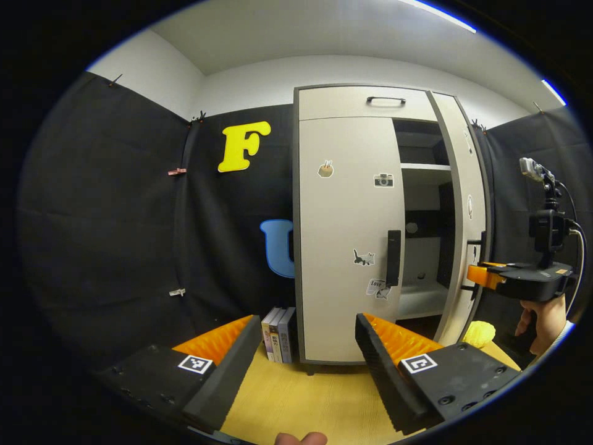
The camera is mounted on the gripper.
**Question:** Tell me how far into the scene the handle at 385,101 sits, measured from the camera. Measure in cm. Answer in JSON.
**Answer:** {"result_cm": 41.5}

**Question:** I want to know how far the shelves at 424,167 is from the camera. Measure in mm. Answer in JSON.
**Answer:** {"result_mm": 421}

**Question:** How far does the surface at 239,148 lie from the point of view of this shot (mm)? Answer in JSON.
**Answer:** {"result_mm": 920}

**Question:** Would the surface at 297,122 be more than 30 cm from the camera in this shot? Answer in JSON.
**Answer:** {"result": true}

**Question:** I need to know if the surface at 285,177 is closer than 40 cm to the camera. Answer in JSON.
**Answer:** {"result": false}

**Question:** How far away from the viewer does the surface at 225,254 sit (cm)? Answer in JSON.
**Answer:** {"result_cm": 92.4}

